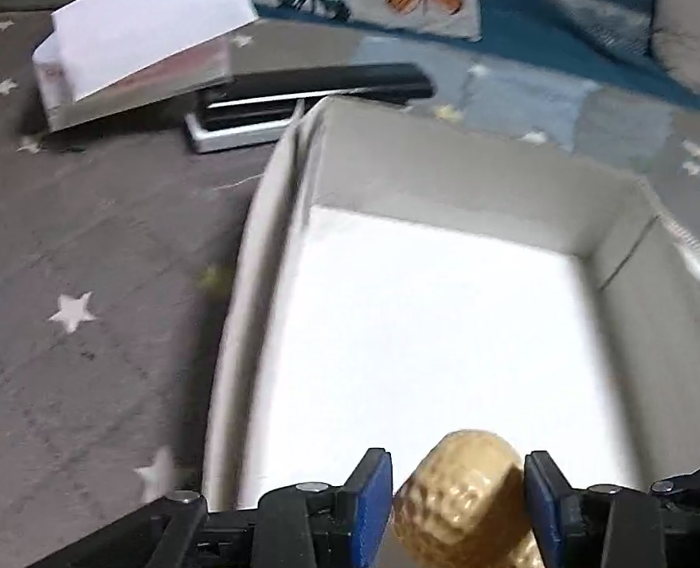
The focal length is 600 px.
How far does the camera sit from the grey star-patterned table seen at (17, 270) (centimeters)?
It's roughly 28.3 centimetres from the lens.
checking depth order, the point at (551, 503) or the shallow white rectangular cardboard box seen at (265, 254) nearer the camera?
Looks like the point at (551, 503).
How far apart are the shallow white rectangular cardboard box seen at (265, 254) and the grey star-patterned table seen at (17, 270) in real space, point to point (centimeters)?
Looks like 16.3 centimetres.
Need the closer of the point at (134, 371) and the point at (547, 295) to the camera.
That would be the point at (134, 371).
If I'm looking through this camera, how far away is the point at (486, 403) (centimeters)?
About 26.9 centimetres from the camera.
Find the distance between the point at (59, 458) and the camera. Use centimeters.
Around 22.0 centimetres.
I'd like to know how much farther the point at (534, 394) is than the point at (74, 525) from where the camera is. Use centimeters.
7.5 centimetres, approximately.
